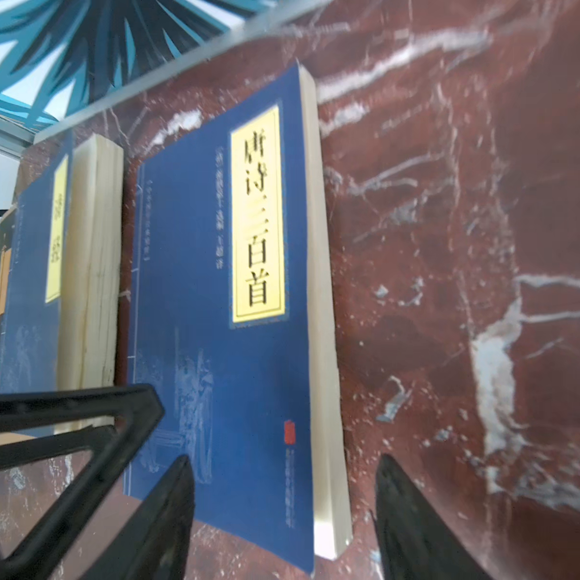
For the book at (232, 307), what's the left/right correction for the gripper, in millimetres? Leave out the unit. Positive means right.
-24
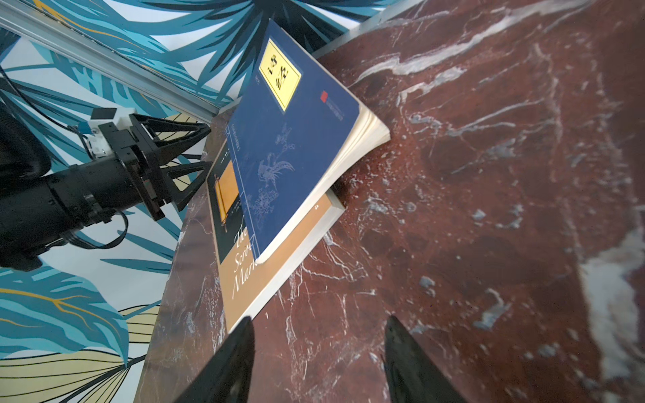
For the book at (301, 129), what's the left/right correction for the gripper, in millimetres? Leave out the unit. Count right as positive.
-13
